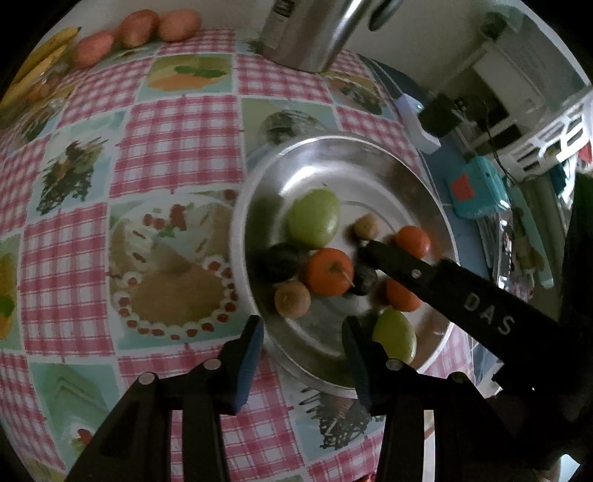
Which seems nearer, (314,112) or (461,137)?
(314,112)

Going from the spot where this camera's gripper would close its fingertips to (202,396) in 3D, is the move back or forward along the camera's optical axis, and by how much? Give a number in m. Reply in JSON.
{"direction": "back", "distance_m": 0.075}

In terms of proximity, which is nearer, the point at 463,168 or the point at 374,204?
the point at 374,204

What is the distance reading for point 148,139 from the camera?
157mm

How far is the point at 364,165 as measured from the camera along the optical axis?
217 millimetres

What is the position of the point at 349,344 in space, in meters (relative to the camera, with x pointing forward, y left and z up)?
(0.097, -0.022, -0.038)

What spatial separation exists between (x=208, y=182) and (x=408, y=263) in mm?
163

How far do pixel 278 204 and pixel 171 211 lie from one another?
0.288 ft

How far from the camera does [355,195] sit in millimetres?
218

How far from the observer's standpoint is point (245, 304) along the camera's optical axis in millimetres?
131

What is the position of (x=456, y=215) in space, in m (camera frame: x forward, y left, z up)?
(0.292, -0.244, 0.071)

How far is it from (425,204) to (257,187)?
0.619ft

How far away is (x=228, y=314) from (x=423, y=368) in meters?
0.173

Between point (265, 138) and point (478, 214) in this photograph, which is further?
point (478, 214)

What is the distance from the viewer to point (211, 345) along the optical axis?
14.6cm

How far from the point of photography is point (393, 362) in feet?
0.240

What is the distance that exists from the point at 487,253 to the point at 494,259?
20mm

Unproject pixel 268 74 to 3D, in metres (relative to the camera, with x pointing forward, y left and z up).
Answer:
(0.223, 0.042, 0.246)

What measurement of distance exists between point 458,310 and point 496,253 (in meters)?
0.376

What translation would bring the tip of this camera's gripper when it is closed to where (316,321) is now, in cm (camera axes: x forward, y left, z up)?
(4.6, -1.3, -1.3)

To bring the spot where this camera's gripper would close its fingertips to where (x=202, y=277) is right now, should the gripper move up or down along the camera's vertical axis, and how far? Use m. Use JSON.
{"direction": "up", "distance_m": 0.023}

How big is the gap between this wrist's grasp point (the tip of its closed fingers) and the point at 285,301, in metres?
0.026

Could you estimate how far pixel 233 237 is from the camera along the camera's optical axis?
13.7cm

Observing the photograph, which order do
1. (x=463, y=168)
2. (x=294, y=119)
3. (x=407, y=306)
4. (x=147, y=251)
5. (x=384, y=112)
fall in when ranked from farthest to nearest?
(x=384, y=112)
(x=463, y=168)
(x=294, y=119)
(x=407, y=306)
(x=147, y=251)

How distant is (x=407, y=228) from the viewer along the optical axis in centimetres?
20.6

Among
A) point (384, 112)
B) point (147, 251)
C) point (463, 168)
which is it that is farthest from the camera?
point (384, 112)

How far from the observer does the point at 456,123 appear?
0.233 metres
